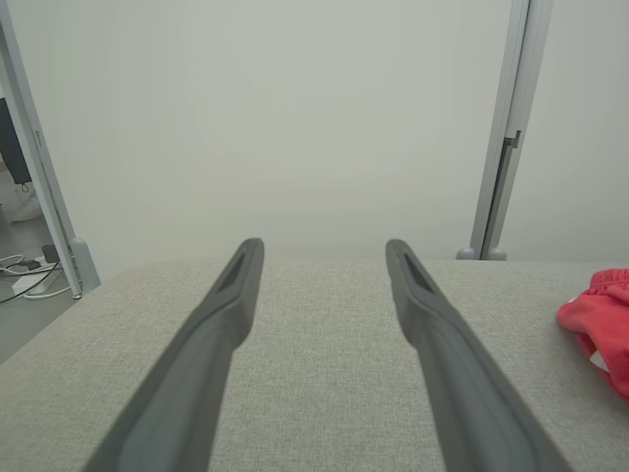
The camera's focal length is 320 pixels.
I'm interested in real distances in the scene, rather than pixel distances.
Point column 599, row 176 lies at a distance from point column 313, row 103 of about 60.5 cm.
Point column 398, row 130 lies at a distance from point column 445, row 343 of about 62.2 cm.
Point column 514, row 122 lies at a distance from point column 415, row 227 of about 28.7 cm.
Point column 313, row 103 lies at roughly 62.7 cm from the camera.
